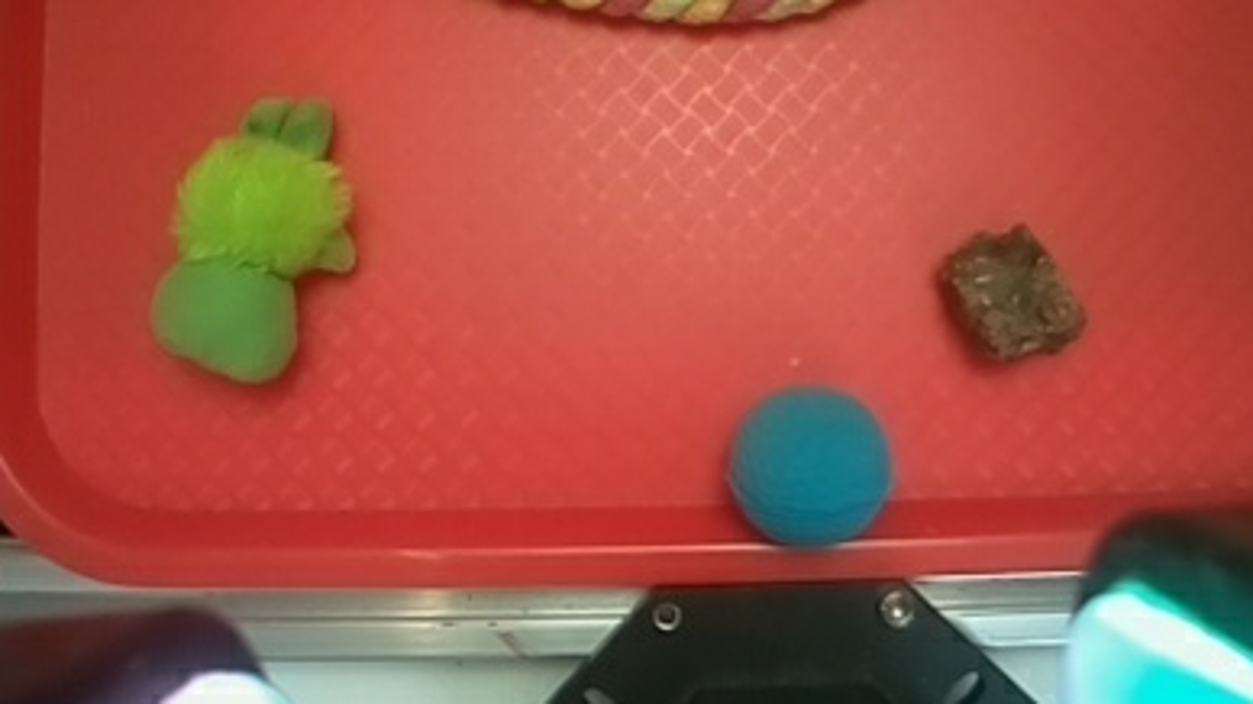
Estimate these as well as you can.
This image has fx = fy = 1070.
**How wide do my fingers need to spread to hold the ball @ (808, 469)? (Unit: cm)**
Somewhere near 4.1 cm.

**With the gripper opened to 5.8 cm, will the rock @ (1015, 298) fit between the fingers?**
Yes

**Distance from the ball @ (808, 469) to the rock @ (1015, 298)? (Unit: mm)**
I'd say 73 mm.

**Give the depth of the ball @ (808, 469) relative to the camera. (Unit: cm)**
It's roughly 26.9 cm from the lens.

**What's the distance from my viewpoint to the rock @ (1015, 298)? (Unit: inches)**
That's 11.2 in.

